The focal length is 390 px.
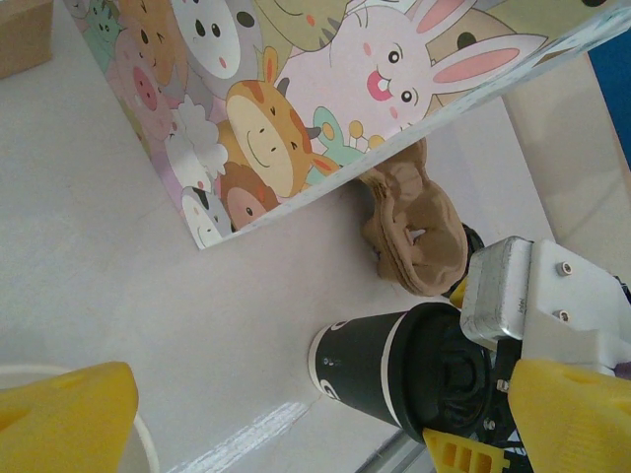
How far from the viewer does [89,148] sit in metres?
0.26

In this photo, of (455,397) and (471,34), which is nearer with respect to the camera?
(471,34)

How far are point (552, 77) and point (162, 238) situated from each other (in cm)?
68.7

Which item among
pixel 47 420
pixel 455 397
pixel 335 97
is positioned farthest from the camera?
pixel 455 397

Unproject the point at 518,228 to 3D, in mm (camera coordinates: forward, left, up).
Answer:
(596, -313, 12)

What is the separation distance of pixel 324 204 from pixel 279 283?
0.305 ft

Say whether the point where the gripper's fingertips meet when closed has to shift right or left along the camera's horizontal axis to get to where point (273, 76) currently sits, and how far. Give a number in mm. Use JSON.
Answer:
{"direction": "left", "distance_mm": 20}

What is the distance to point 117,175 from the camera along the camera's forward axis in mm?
262

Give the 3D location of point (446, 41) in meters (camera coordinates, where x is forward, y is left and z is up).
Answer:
(0.117, -0.040, 0.059)

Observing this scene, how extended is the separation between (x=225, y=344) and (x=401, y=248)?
16.2cm

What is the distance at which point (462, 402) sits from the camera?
21.4 centimetres

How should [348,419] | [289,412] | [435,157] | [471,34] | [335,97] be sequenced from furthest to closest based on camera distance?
1. [435,157]
2. [348,419]
3. [289,412]
4. [335,97]
5. [471,34]

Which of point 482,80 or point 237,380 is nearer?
point 482,80

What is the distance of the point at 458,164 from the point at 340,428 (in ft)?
1.24

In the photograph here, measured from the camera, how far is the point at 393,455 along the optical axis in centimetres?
34.9

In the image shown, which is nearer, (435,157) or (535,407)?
(535,407)

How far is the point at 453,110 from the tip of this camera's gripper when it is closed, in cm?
10.3

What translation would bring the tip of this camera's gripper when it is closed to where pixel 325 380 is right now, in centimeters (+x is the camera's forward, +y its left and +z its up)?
(19.8, -0.6, -7.4)

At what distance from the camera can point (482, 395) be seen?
0.709 feet

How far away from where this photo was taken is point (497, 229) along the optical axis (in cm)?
55.5

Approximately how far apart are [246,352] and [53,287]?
133 millimetres

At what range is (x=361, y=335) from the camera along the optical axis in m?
0.27

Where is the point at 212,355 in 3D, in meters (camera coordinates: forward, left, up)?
(0.272, 0.073, -0.084)

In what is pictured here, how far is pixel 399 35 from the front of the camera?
4.92 inches

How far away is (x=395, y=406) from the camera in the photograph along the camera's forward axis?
0.22m

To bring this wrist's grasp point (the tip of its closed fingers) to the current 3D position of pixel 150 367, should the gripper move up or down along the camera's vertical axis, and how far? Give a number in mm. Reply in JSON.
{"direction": "down", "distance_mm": 49}

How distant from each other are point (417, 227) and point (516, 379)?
0.977 feet
